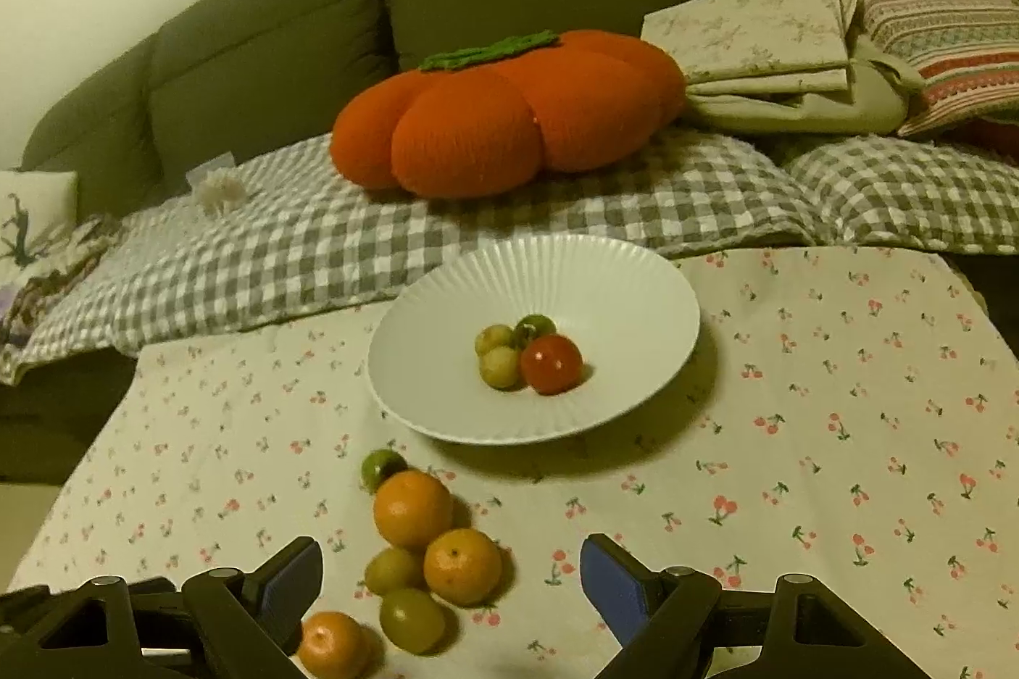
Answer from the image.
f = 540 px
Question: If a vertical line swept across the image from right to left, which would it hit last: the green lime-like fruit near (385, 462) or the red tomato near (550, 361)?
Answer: The green lime-like fruit

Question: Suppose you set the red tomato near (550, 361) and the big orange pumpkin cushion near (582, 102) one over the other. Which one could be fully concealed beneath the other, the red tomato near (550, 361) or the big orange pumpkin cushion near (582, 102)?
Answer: The red tomato

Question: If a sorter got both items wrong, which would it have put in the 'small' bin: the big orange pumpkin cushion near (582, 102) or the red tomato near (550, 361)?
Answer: The big orange pumpkin cushion

